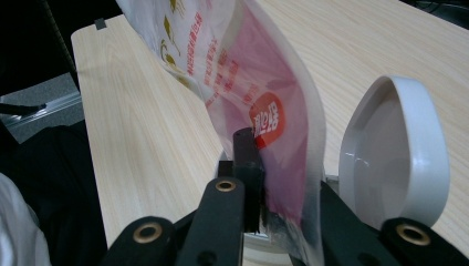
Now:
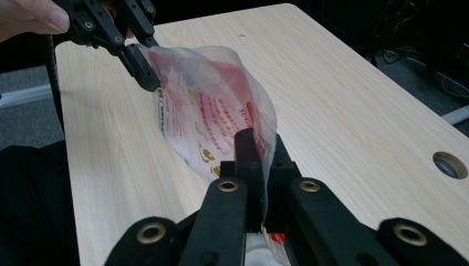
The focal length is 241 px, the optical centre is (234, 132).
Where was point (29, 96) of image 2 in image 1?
[67, 102]
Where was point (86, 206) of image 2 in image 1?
[103, 161]
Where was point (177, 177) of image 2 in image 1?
[186, 128]
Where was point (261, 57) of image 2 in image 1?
[265, 10]
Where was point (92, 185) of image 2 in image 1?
[107, 143]
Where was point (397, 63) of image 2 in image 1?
[435, 13]
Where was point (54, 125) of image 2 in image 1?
hidden
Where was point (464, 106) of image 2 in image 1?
out of view
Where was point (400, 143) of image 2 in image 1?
[429, 68]
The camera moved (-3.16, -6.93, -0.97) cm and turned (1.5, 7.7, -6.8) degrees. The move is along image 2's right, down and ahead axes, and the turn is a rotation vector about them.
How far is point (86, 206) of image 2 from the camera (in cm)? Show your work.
Match in image 1: (103, 161)
Lens distortion: small
With the camera's turn undone = (103, 161) rotated by (-1.5, -7.7, 6.8) degrees = (54, 151)
Shift in y = 151 - 206 = -55 px
Pixels from centre = 151 - 132 = 19 px
Depth = (focal length * move down - pixels from centre * move ahead) / shift = (241 * (-6.93) - 19 * (-0.97)) / (-55) = (-1670.13 - (-18.43)) / (-55) = -1651.7 / (-55) = 30.0 cm
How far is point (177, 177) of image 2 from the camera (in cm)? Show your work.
Match in image 1: (186, 128)
Lens distortion: small
With the camera's turn undone = (186, 128) rotated by (-1.5, -7.7, 6.8) degrees = (152, 126)
Shift in y = 126 - 177 = -51 px
Pixels from centre = 126 - 132 = -6 px
Depth = (focal length * move down - pixels from centre * move ahead) / shift = (241 * (-6.93) - (-6) * (-0.97)) / (-51) = (-1670.13 - 5.82) / (-51) = -1675.95 / (-51) = 32.9 cm
